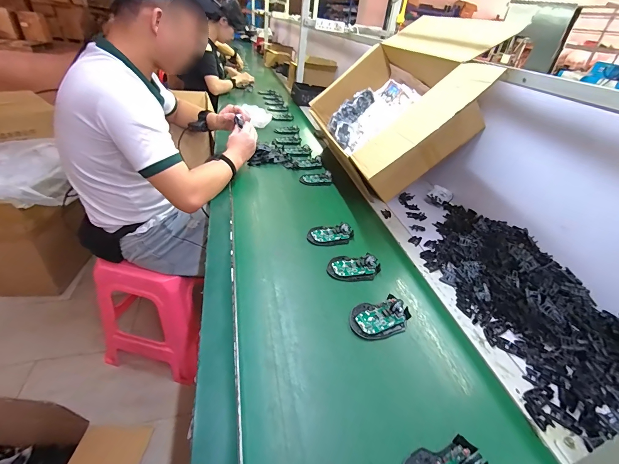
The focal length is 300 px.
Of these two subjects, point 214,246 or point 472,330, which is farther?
point 214,246

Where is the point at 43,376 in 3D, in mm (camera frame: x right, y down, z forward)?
(-954, 517, 1138)

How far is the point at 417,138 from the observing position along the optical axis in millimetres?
616

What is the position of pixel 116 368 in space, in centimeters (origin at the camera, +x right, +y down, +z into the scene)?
(-69.2, 48.8, 112.8)

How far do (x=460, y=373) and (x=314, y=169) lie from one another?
73.3 centimetres

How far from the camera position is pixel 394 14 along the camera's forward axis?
1691mm

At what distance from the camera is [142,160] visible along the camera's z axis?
0.69 meters

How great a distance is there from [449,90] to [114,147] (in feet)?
2.55

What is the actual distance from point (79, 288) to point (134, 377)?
647 millimetres

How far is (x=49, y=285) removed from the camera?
1.52 meters

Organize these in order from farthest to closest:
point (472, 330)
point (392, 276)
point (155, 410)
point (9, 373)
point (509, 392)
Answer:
point (9, 373) → point (155, 410) → point (392, 276) → point (472, 330) → point (509, 392)

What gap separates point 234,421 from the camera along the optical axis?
0.39m

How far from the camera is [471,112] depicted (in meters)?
0.75

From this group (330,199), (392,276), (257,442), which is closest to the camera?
(257,442)

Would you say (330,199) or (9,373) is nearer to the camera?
(330,199)

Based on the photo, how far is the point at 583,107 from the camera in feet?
2.07

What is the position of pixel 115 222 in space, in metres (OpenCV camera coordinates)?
(-0.527, -0.027, 0.841)

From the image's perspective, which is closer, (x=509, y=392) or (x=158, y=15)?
(x=509, y=392)

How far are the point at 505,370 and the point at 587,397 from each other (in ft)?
0.38

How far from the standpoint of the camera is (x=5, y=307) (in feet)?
4.46

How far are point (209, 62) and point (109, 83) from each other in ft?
3.67

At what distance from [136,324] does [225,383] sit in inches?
43.56

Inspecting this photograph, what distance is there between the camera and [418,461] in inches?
14.56
